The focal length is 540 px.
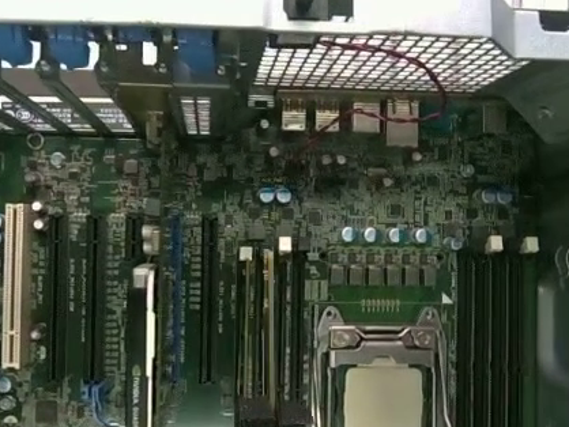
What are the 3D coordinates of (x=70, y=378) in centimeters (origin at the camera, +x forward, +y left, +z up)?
(28.2, 11.6, -9.0)

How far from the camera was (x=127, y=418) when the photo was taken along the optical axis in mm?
220

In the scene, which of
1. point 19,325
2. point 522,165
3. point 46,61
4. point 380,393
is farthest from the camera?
point 522,165

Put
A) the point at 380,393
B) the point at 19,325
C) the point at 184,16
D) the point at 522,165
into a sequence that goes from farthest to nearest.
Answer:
the point at 522,165
the point at 380,393
the point at 19,325
the point at 184,16

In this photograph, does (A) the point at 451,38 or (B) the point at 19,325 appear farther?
(B) the point at 19,325

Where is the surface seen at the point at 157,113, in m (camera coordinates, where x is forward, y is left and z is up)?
(0.226, 0.054, 0.042)

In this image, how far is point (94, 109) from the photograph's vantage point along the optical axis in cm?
23.0

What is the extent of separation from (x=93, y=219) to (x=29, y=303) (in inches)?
2.25

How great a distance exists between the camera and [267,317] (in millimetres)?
296

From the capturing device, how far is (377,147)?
30.9 centimetres

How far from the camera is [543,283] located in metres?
0.319

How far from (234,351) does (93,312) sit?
3.15 inches

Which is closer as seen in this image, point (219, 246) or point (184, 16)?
point (184, 16)

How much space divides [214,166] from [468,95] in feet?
0.449

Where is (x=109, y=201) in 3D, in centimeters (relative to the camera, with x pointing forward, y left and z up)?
(28.8, 9.6, 0.6)

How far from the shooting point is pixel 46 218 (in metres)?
0.279

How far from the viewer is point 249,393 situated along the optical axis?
0.959 feet

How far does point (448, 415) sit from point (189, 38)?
9.77 inches

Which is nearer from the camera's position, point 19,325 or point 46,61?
point 46,61

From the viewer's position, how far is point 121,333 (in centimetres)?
28.5

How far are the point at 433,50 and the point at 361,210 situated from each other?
111 mm

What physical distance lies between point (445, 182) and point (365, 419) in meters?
0.139

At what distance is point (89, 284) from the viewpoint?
284mm
